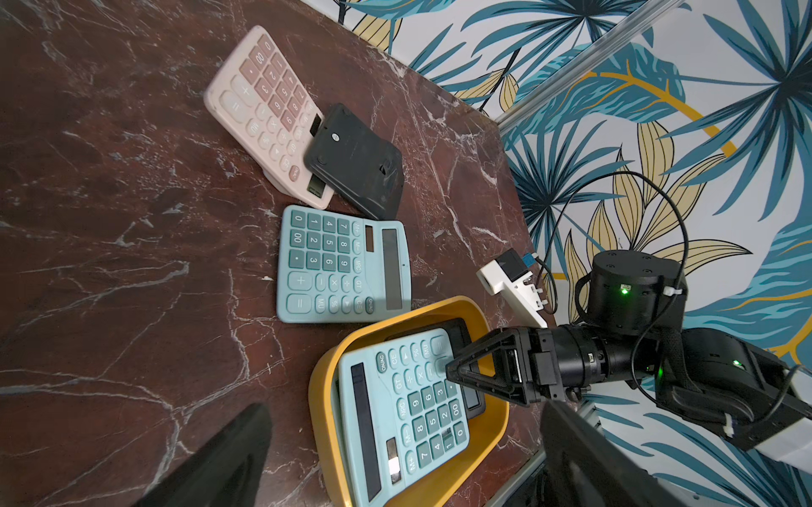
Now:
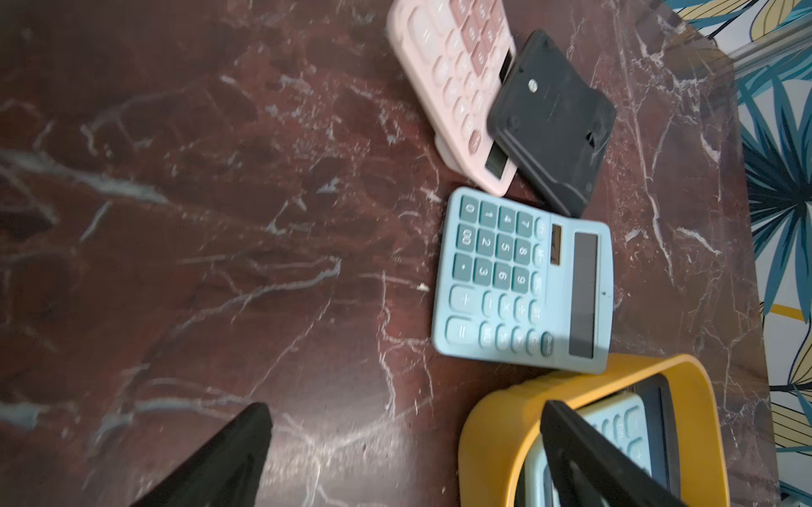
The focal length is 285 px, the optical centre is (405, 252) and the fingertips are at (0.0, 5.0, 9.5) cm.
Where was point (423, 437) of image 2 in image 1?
[277, 391]
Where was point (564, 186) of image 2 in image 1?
[367, 199]
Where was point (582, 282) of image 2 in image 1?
[390, 260]
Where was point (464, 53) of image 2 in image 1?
[273, 117]
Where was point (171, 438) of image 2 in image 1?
[18, 417]
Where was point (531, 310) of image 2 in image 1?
[354, 283]
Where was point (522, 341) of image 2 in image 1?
[350, 305]
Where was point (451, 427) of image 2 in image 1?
[302, 380]
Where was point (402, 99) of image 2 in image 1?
[236, 147]
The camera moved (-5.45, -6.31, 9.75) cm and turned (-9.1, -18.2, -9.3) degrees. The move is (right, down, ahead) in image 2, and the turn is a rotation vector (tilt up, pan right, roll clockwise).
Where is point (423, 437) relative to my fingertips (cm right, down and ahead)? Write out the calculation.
Match in image 1: (277, 391)
Lens distortion: small
Corrected for the turn = (277, 391) rotated by (9.1, 18.2, 9.3) degrees = (365, 317)
Parallax in y = 317 - 437 = -120 px
Pixels from centre = 317 - 252 = 65 px
Depth = (focal length × move down - pixels from centre × move ahead) / parallax = (285 × (-6.31) - 65 × 9.75) / (-120) = (-1798.35 - 633.75) / (-120) = -2432.1 / (-120) = 20.3 cm
Right of the camera ≈ 1.3 cm
Down from the camera ≈ 12.4 cm
Offset = (right, down, depth) - fingertips = (1.3, 12.4, 20.3) - (0.0, 5.0, 9.5) = (1.3, 7.4, 10.8) cm
Between the fingers? no
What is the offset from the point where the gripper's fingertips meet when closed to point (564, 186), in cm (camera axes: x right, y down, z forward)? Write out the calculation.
Match in image 1: (367, 199)
Lens distortion: small
Corrected for the turn = (367, 199) rotated by (9.1, 18.2, 9.3) degrees = (472, 151)
Parallax in x = 472 - 564 = -92 px
Pixels from centre = 472 - 405 = 67 px
Depth = (focal length × move right - pixels from centre × move ahead) / parallax = (285 × (-5.45) - 67 × 9.75) / (-92) = (-1553.25 - 653.25) / (-92) = -2206.5 / (-92) = 24.0 cm
Right of the camera ≈ 13.5 cm
Down from the camera ≈ -5.2 cm
Offset = (right, down, depth) - fingertips = (13.5, -5.2, 24.0) - (0.0, 5.0, 9.5) = (13.5, -10.2, 14.5) cm
Between the fingers? no
